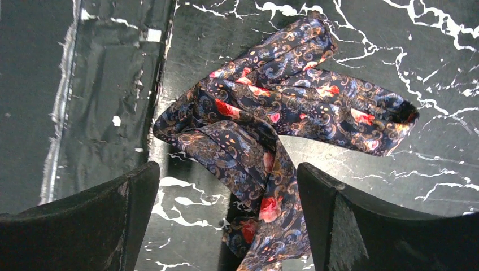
Prompt: How far away from the fingertips is the patterned fabric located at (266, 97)? (Unit: centimetres)
Response: Roughly 6.9 centimetres

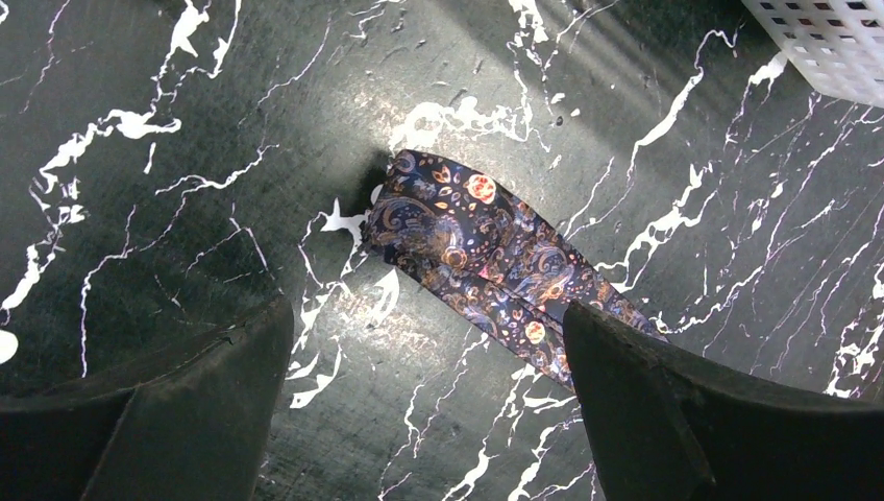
Prompt: How far away from the fingertips is the patterned fabric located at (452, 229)? (Unit: centimetres)
Response: Roughly 3.7 centimetres

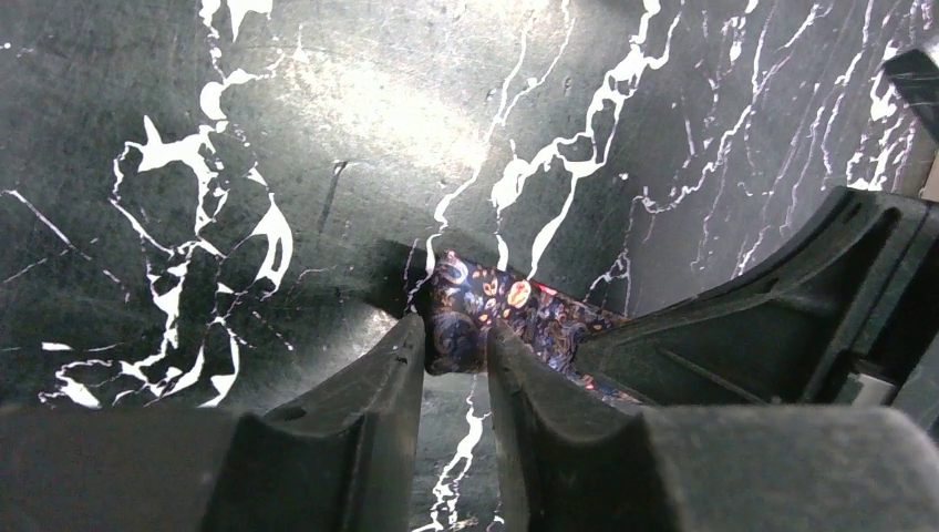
Prompt: How far away from the fingertips is the patterned fabric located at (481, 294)? (Unit: centimetres)
Response: Roughly 2.6 centimetres

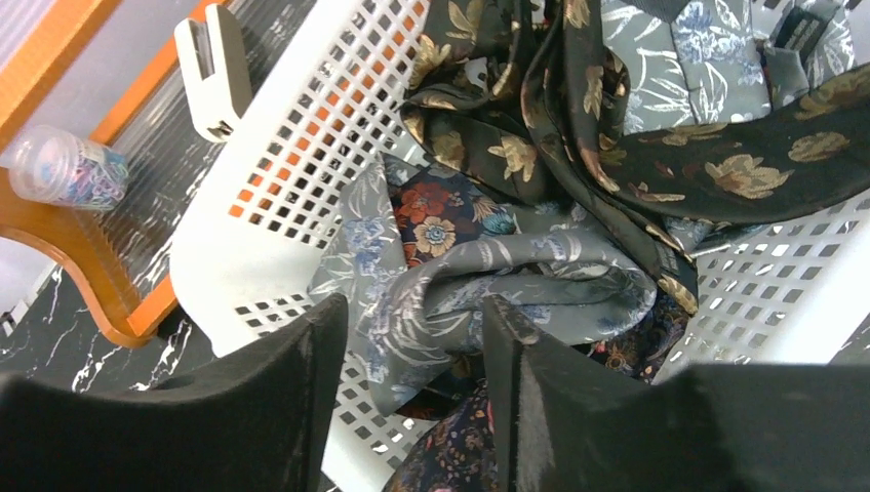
Prompt: How far away from the fingertips is the patterned fabric located at (557, 267)? (Unit: centimetres)
Response: Roughly 7.2 centimetres

